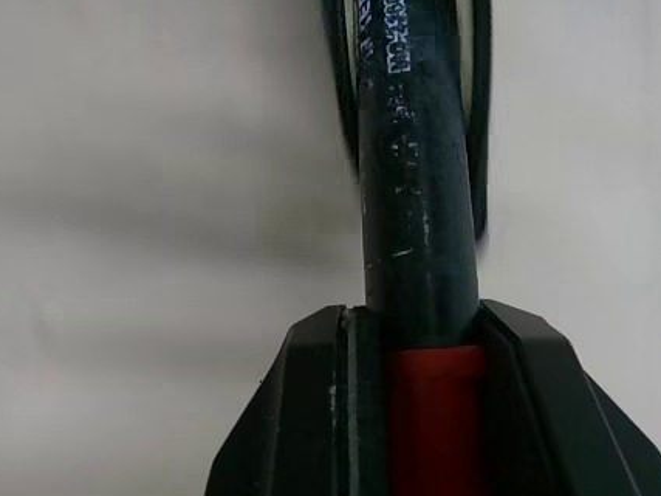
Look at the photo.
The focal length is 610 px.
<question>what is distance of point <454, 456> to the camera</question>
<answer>About 7.7 centimetres</answer>
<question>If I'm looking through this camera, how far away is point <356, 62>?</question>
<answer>About 10.7 centimetres</answer>
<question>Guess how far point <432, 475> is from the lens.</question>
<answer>About 7.7 centimetres</answer>
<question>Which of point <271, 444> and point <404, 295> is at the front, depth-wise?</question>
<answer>Point <271, 444></answer>
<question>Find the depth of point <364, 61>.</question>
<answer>About 10.4 centimetres</answer>
